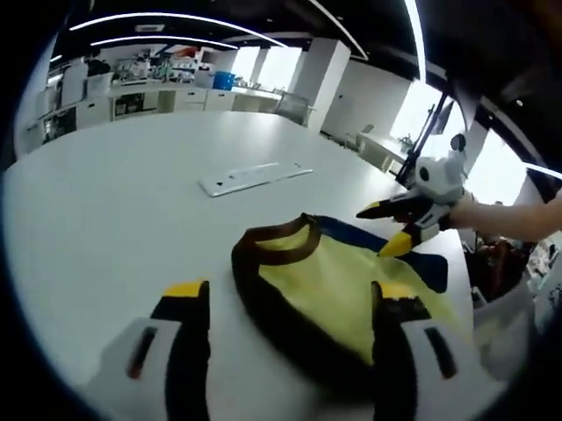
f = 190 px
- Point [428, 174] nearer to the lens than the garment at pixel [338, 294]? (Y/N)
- N
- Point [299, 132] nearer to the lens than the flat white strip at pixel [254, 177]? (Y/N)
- N
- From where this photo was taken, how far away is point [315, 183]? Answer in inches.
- 16.9 in
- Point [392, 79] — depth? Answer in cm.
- 348.7 cm
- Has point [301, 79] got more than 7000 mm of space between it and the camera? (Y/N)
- N
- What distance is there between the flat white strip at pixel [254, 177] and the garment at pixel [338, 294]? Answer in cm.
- 26.4 cm
